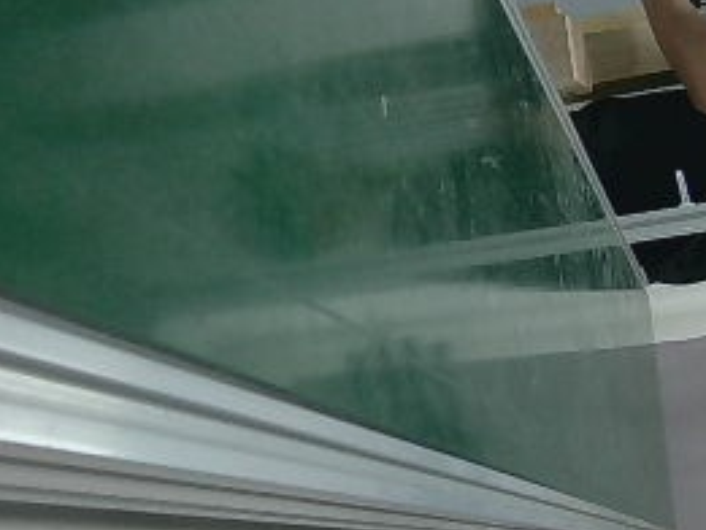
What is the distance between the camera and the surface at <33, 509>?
about 54.1 centimeters
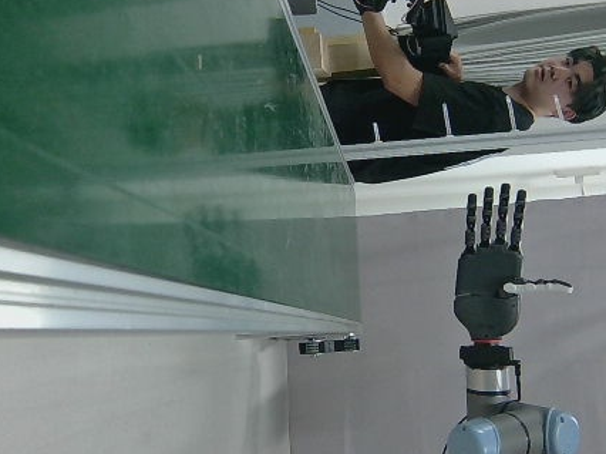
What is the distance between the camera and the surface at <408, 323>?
about 152.1 centimeters
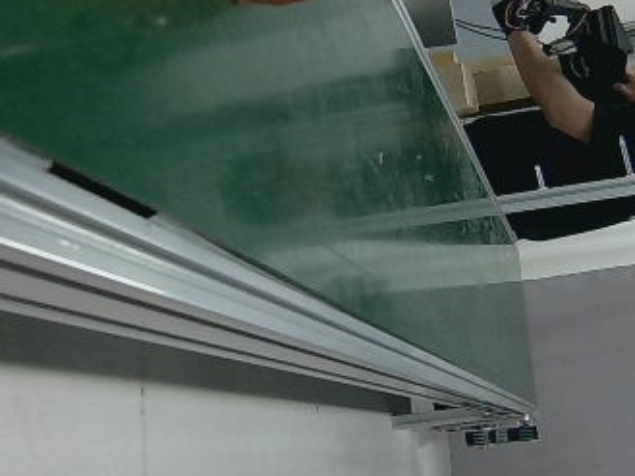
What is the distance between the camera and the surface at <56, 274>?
about 20.5 centimeters
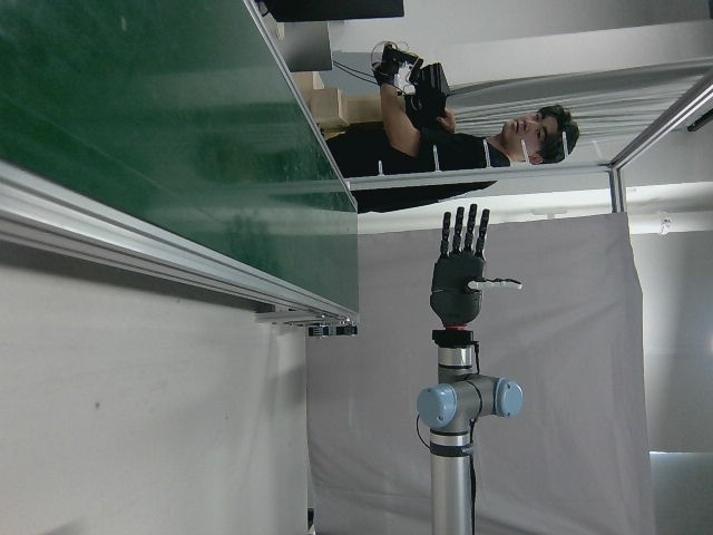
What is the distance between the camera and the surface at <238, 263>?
about 44.6 centimeters
